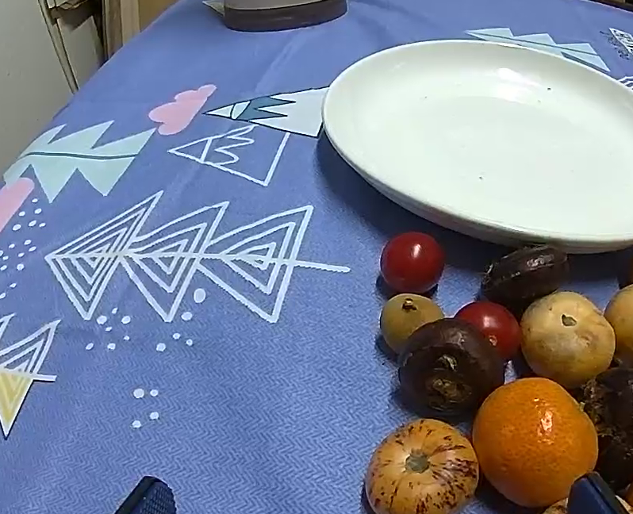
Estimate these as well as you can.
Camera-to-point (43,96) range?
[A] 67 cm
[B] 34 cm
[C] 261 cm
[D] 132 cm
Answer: D
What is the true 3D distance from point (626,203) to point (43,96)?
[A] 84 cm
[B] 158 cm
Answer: B
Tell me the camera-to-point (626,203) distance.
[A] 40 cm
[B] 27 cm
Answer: B
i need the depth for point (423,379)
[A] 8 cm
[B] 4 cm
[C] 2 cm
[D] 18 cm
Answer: D
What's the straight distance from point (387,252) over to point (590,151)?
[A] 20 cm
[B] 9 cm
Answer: A
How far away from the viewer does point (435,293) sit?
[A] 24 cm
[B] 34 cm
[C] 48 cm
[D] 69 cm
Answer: A
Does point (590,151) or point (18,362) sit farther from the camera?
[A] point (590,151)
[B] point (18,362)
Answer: A
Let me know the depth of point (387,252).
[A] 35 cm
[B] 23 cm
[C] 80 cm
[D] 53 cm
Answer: B
